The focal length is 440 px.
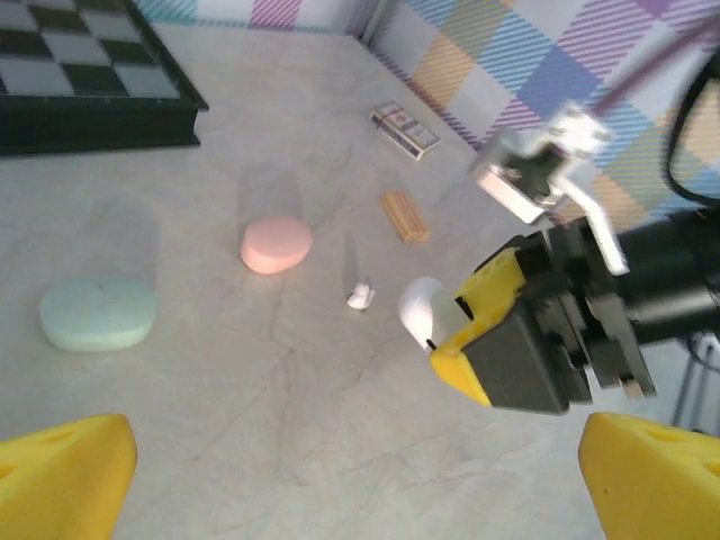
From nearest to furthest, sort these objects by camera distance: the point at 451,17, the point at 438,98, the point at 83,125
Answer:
the point at 83,125 < the point at 451,17 < the point at 438,98

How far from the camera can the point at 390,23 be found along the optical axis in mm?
792

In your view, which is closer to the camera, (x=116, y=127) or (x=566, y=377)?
(x=566, y=377)

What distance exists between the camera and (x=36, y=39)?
34.1cm

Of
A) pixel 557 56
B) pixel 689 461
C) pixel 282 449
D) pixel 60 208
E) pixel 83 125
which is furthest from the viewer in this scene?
pixel 557 56

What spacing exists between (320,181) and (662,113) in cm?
47.6

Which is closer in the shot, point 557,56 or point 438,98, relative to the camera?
point 557,56

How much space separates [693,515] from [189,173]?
1.287 feet

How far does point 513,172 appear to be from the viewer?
192 millimetres

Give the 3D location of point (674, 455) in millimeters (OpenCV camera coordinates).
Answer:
(50, 29, 69)

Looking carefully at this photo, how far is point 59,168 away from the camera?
327mm

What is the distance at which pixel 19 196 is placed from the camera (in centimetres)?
29.9

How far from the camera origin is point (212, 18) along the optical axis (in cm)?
59.3

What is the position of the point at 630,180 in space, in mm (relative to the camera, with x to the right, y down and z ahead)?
(397, -130, 627)

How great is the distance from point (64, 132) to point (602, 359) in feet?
1.239

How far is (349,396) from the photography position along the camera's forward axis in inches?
12.39

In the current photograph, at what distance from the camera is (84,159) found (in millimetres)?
343

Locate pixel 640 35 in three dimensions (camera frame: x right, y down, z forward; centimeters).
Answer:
(37.5, -30.8, 57.0)

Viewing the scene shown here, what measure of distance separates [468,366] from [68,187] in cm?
30.5

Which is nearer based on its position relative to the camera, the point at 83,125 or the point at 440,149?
the point at 83,125

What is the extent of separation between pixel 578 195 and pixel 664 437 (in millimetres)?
133

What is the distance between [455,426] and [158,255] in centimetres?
25.6

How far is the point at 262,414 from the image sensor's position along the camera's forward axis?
0.279 meters
